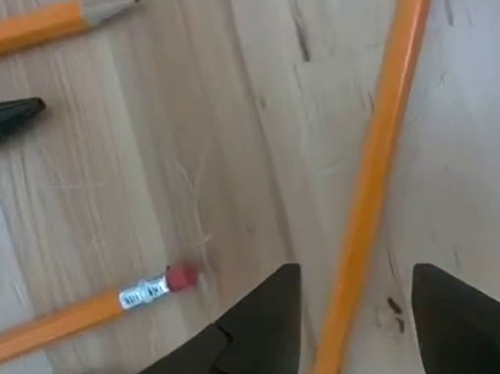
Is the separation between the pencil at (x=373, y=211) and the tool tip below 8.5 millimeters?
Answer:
no
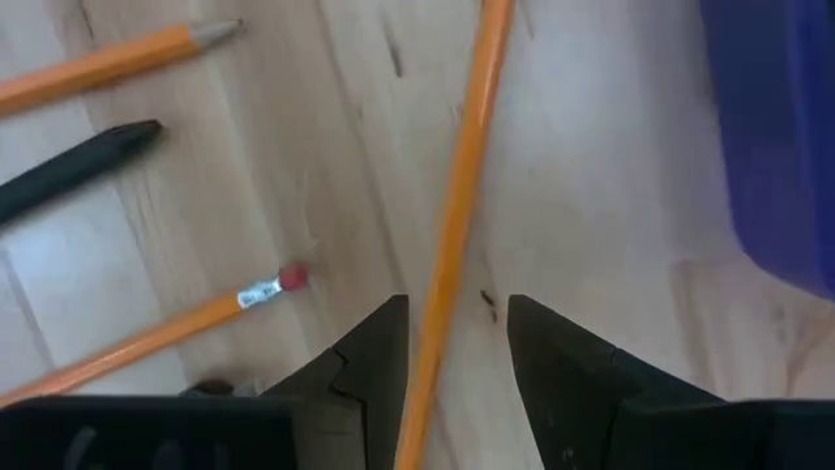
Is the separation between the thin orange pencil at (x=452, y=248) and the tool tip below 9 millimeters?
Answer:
no
